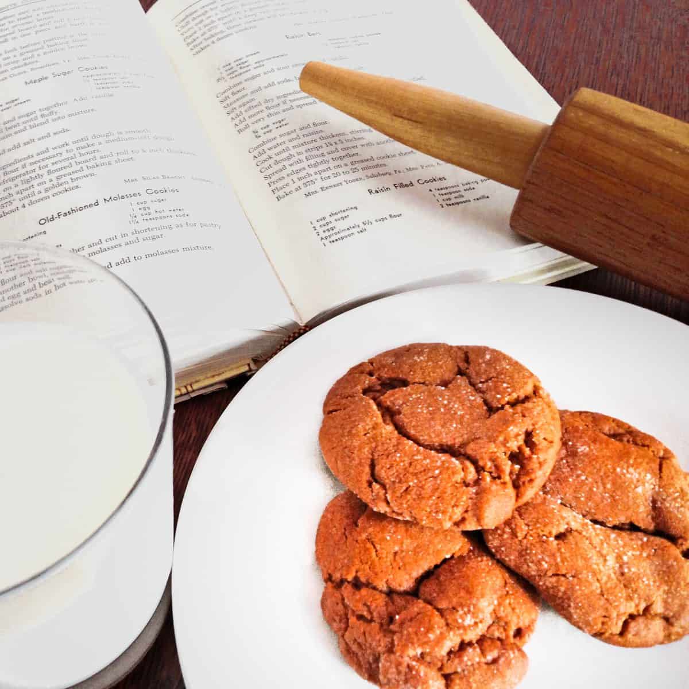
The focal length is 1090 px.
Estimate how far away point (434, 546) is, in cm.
32.2
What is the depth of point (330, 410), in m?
0.359
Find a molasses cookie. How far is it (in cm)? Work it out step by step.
Position in the image: (441, 434)
Opposite edges: (321, 426), (557, 443)
Size in pixels = sqrt((557 - 321)^2 + (443 - 426)^2) = 237 px
Actual size: about 7.4 cm
Distance from the camera = focal length * actual size / size in pixels = 1090 * 7.4 / 237 = 34.0 cm
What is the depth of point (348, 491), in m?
0.342
